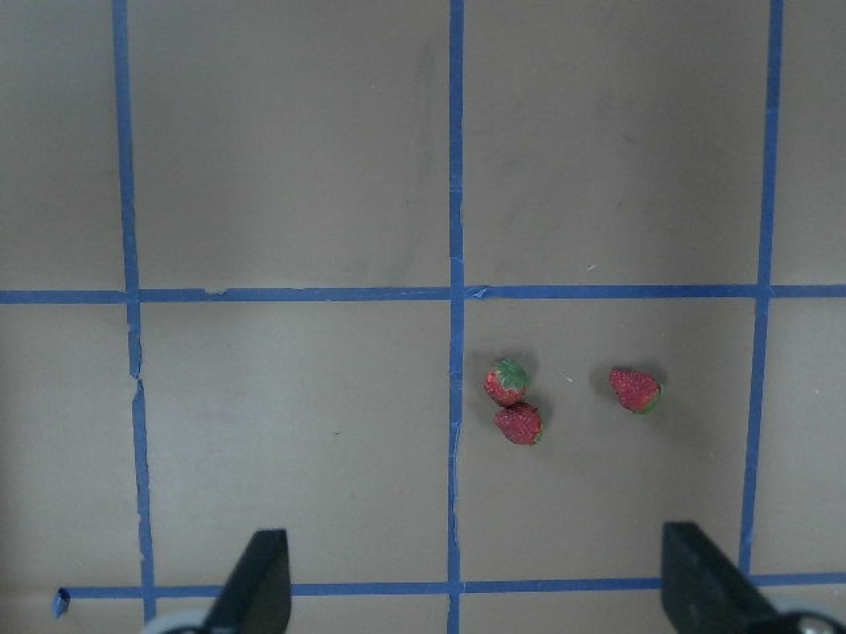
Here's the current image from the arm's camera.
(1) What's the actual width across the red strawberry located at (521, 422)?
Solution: Best guess: 2.9 centimetres.
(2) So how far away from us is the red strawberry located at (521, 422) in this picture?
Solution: Around 44.9 centimetres.
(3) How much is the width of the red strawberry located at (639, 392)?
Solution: Somewhere near 3.4 centimetres.
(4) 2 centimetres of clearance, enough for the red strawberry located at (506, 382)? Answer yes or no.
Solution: no
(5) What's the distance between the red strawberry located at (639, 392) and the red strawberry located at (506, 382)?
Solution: Straight line: 9.9 centimetres.
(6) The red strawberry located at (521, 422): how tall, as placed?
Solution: It stands 3.0 centimetres high.
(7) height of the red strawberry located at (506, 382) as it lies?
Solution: It stands 3.2 centimetres high.
